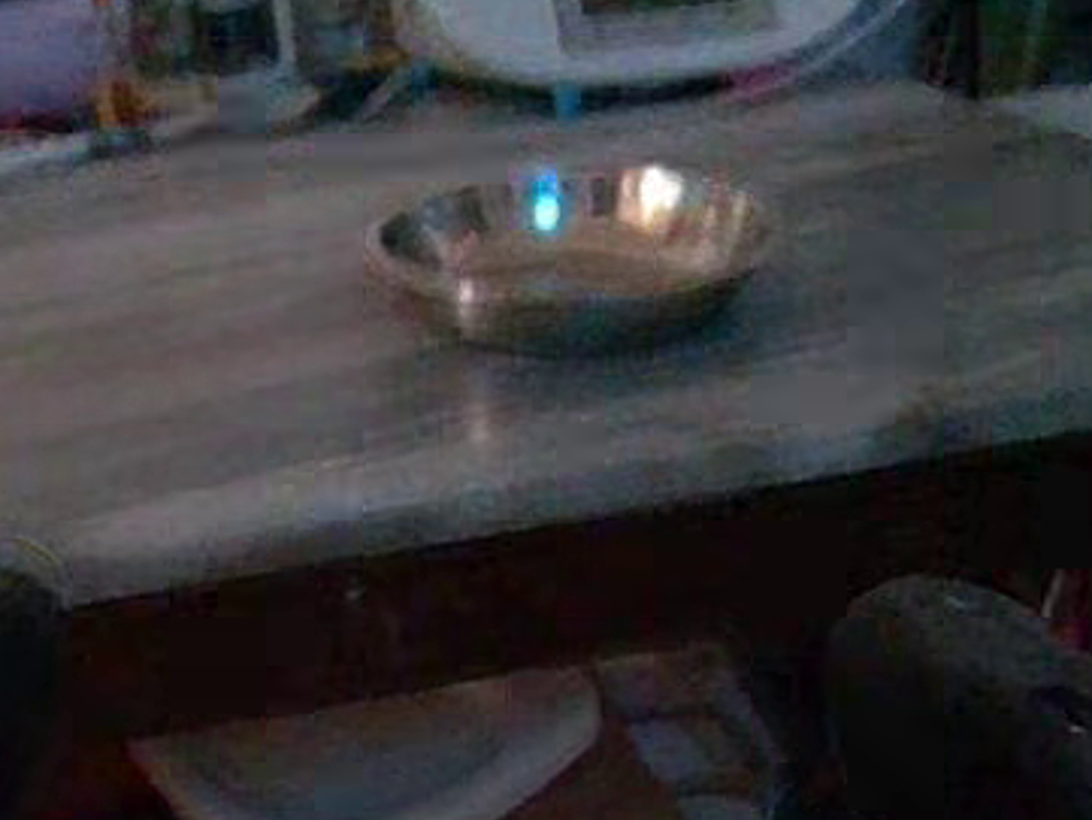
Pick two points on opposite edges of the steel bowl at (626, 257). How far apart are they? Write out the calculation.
Actual size ≈ 12.8 cm
Edge pixels: (380, 272), (767, 250)
Size in pixels = sqrt((767 - 380)^2 + (272 - 250)^2) = 388 px
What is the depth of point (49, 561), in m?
0.330
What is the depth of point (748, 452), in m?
0.353
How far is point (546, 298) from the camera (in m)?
0.380
